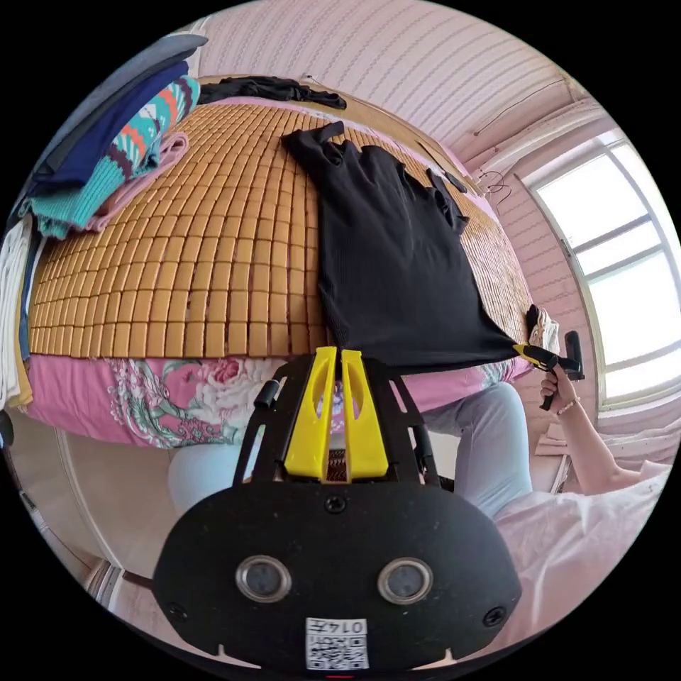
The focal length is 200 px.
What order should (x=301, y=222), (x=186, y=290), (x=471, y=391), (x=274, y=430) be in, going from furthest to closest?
(x=471, y=391) → (x=301, y=222) → (x=186, y=290) → (x=274, y=430)

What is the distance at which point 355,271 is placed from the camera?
287 millimetres

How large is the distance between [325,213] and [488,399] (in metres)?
0.59

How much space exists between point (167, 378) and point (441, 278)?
19.60 inches

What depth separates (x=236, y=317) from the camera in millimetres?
213

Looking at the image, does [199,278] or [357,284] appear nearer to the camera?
[199,278]

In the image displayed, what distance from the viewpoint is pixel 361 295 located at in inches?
11.23

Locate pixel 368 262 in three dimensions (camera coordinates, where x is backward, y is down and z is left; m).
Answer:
(-0.296, -0.134, -0.041)

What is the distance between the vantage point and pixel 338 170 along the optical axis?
0.996ft

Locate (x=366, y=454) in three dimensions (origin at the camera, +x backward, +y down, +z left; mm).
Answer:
(-65, 38, -8)

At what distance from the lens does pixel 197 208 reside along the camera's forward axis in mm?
211

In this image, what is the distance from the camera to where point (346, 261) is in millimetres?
285

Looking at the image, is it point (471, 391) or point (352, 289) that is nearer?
point (352, 289)

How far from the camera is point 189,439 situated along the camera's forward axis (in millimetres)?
183

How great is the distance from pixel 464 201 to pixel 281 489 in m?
1.30

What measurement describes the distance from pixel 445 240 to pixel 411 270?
0.21 metres

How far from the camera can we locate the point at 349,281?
0.28 metres

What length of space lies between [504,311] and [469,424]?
17.47 inches

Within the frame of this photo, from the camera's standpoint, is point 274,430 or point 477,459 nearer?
point 274,430

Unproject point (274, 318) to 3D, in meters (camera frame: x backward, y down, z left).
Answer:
(-0.233, -0.035, 0.084)

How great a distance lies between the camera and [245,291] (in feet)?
0.73

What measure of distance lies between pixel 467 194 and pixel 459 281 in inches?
41.40

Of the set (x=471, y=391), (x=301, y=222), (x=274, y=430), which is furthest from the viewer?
(x=471, y=391)
